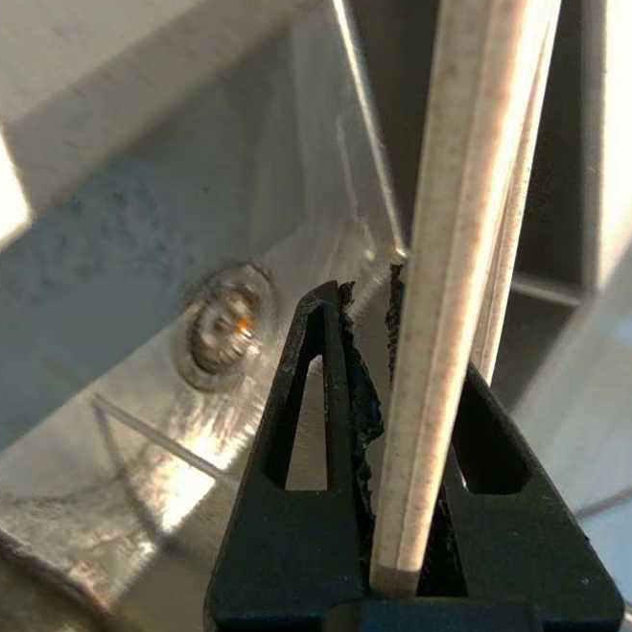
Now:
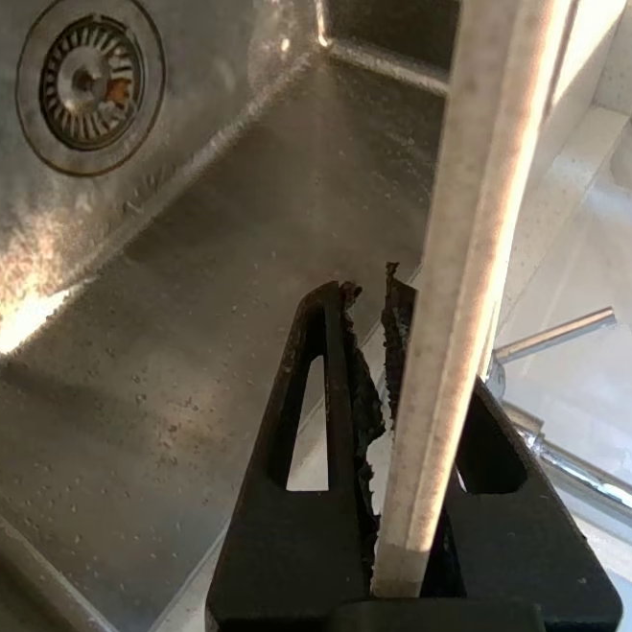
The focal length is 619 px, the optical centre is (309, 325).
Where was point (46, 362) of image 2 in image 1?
[197, 535]
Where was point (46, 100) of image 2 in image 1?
[193, 343]
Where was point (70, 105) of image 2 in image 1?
[209, 341]
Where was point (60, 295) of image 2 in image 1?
[211, 479]
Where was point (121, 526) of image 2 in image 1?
out of view
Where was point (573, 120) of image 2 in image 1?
out of view
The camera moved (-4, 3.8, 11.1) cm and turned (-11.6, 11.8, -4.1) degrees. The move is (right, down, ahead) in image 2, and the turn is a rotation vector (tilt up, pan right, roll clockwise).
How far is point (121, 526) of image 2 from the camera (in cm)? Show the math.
Same point in image 1: out of view, so can't triangulate
Depth ≈ 36.5 cm
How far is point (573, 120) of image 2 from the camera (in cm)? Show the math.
Same point in image 1: out of view, so can't triangulate
Depth ≈ 59.2 cm
